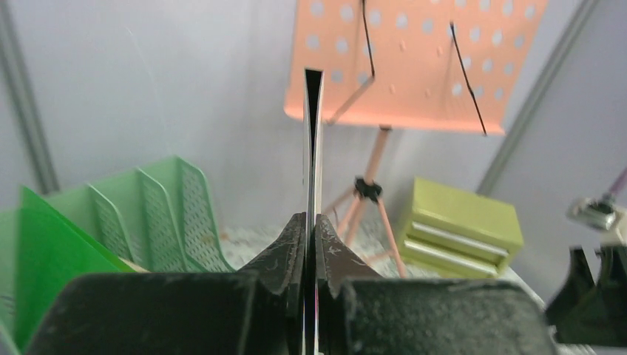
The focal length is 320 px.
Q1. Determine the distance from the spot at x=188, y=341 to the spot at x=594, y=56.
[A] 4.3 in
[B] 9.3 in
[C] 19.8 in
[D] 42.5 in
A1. D

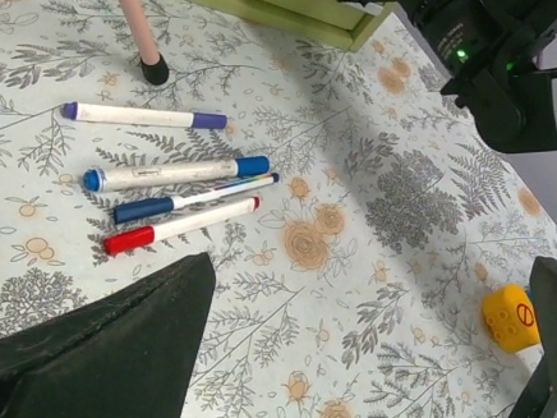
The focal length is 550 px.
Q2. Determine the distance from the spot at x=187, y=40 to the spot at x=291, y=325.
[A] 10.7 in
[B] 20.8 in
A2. A

